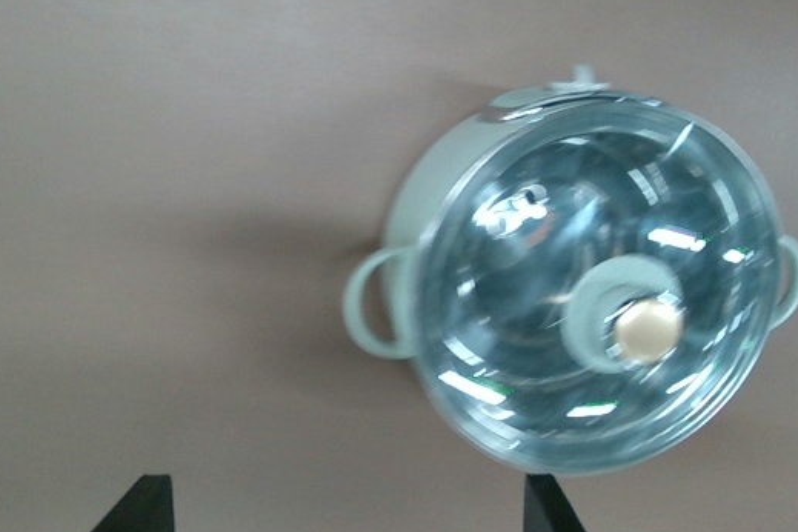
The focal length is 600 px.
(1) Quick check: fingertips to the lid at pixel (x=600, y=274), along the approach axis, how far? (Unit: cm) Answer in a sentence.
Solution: Projected onto the approach axis, the distance from the fingertips to the lid at pixel (x=600, y=274) comes to 16.0 cm.
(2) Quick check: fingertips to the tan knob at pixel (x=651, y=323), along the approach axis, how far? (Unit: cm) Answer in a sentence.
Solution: Projected onto the approach axis, the distance from the fingertips to the tan knob at pixel (x=651, y=323) comes to 14.3 cm.
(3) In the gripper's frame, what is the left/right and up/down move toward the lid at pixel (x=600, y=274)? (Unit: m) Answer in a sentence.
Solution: The sideways and vertical offset from the gripper's axis to the lid at pixel (x=600, y=274) is 0.125 m right and 0.042 m up.
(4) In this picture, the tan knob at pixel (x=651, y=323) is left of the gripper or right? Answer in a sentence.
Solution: With the gripper as reference, the tan knob at pixel (x=651, y=323) sits to the right.
